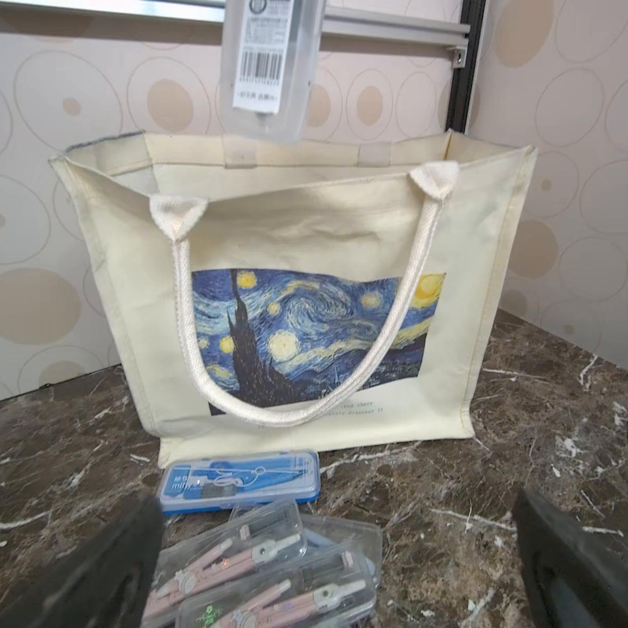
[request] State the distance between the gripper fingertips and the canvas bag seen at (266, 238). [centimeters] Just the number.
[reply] 21.7
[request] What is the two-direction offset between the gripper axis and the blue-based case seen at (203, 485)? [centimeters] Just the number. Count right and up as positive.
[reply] -13.2, -20.9
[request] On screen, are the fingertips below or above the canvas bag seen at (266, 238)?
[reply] below
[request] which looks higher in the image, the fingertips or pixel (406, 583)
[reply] the fingertips
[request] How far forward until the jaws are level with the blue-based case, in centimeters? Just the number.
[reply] 17.5
